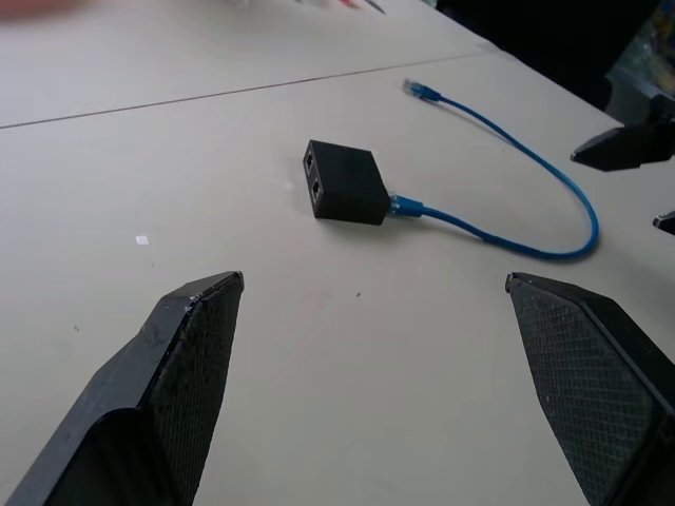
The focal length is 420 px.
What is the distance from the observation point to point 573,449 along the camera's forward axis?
0.245ft

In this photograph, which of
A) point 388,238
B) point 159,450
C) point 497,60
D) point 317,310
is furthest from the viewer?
point 497,60

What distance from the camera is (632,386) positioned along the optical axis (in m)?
0.061

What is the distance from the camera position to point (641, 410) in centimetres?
5.9

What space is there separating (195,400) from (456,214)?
0.263 metres

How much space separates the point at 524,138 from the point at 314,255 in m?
0.323

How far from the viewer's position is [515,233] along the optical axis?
12.27 inches

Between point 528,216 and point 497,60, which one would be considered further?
point 497,60

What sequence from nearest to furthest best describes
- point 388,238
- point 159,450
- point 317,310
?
point 159,450
point 317,310
point 388,238

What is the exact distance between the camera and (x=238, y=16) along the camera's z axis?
0.415 meters

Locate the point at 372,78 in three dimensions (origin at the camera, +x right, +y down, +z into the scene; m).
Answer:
(0.035, -0.179, 0.421)

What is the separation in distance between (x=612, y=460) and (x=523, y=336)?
0.034 m

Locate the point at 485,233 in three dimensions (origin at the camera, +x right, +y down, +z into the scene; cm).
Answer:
(10.3, -1.5, 29.0)

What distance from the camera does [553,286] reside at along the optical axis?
0.087 m

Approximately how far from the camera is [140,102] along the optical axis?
269mm

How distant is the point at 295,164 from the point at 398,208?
0.244 ft

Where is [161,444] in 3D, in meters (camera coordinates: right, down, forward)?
(-0.026, 0.028, 0.061)

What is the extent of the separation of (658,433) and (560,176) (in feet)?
1.303

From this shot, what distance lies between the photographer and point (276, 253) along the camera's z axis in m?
0.222

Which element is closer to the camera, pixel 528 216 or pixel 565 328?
pixel 565 328

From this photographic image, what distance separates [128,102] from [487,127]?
33.7cm

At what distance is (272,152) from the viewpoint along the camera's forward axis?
281 millimetres

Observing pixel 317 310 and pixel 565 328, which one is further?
pixel 317 310
